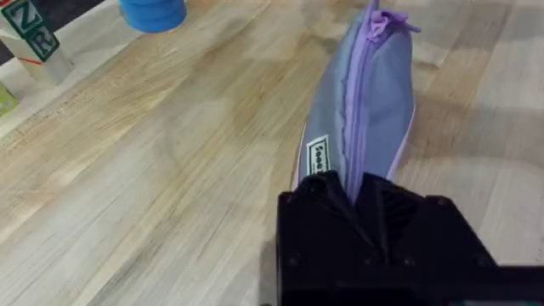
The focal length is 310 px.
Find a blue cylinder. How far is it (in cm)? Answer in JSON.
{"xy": [154, 16], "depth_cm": 36.0}
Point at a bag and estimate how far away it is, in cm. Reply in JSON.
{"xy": [361, 110], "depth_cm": 19.1}
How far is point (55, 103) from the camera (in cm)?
31.9
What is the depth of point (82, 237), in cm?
25.1
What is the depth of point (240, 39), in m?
0.377
